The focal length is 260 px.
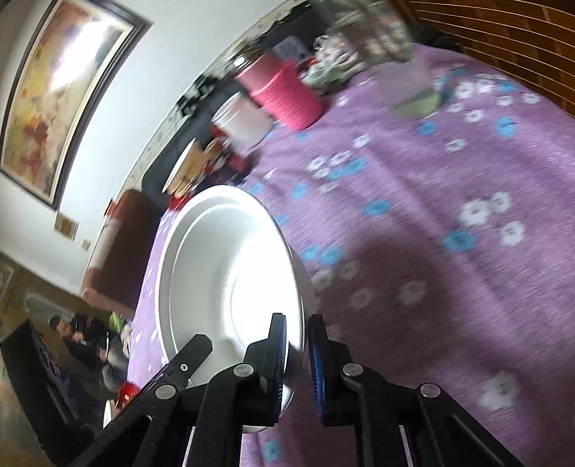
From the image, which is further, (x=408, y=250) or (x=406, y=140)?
(x=406, y=140)

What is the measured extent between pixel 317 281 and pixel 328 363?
0.505ft

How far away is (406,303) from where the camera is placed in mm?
165

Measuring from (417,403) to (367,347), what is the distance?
118 mm

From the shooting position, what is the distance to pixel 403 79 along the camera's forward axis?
0.21m

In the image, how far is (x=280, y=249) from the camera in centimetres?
10.7

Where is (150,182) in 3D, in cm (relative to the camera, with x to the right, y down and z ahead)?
(-98.2, -38.3, 163.0)

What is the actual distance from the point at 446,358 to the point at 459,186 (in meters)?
0.14

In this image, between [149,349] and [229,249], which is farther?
[149,349]

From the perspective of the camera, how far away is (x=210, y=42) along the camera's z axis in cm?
124.1

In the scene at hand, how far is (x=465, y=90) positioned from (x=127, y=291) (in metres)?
1.73

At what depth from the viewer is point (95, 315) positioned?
260.8 centimetres

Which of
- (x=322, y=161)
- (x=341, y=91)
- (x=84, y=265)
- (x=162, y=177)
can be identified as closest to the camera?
(x=322, y=161)

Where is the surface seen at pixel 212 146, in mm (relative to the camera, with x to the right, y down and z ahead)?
(-137, -161, 439)

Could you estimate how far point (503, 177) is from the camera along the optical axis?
0.14 m

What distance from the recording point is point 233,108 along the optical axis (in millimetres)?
466

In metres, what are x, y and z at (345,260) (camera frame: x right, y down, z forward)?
(0.052, 0.023, 0.223)

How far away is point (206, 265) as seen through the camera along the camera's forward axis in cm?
19.5

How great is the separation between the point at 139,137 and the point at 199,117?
1.916 ft

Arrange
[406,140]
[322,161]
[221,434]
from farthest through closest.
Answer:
[322,161]
[406,140]
[221,434]

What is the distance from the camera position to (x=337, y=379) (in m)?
0.07

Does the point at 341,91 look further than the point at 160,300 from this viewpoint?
Yes
